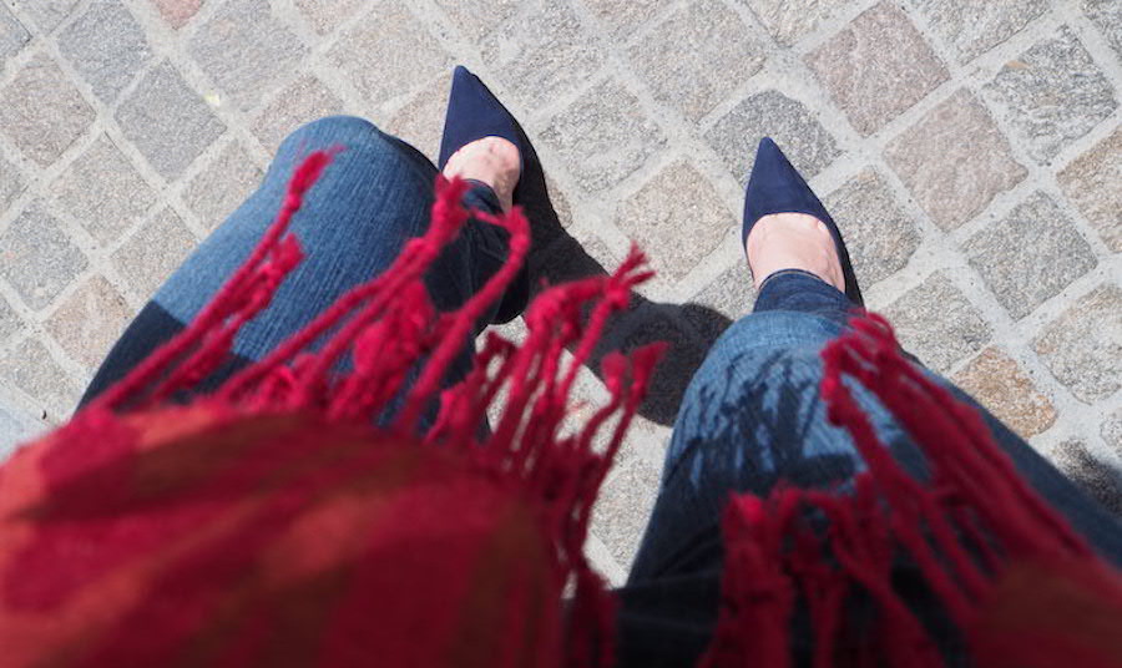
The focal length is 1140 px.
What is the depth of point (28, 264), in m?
1.12
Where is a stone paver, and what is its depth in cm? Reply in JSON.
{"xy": [1030, 254], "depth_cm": 94.0}
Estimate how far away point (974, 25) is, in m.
0.94
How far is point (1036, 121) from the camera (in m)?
0.93
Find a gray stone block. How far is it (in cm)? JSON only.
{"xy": [954, 161], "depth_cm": 95.0}
